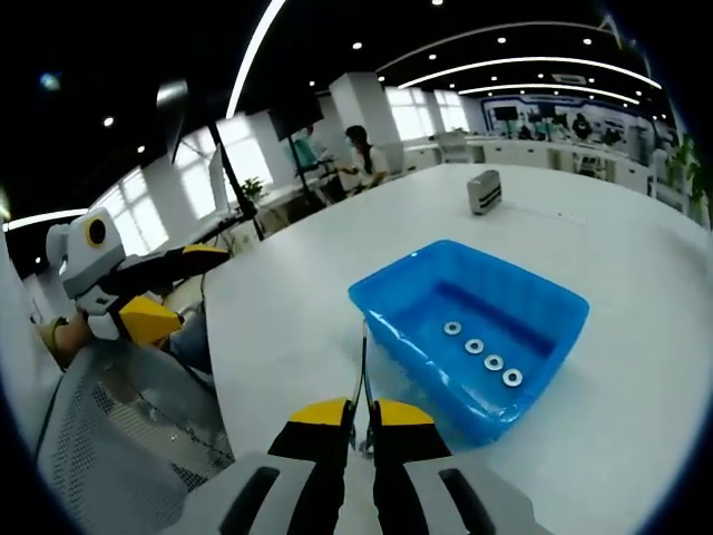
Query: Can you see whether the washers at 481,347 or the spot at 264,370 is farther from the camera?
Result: the spot at 264,370
